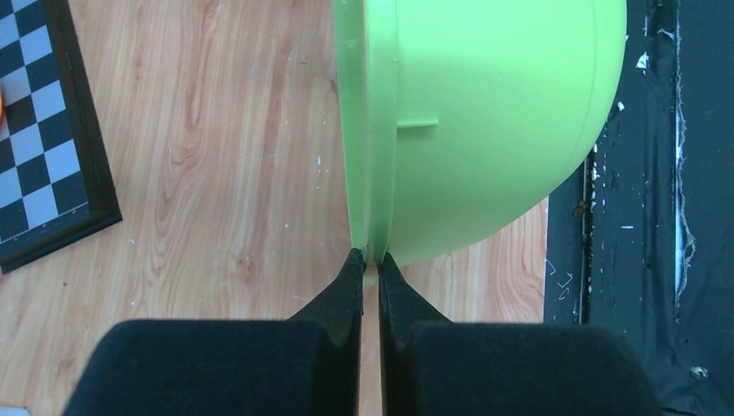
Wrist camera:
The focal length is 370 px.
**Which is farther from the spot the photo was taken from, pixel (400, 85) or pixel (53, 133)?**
pixel (53, 133)

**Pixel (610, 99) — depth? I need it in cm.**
10.7

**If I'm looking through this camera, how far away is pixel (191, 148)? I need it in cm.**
39.3

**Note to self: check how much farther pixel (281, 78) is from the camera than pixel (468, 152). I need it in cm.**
28.8

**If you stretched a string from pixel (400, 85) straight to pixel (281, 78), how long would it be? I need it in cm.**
33.6

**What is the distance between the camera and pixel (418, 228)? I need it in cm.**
11.5

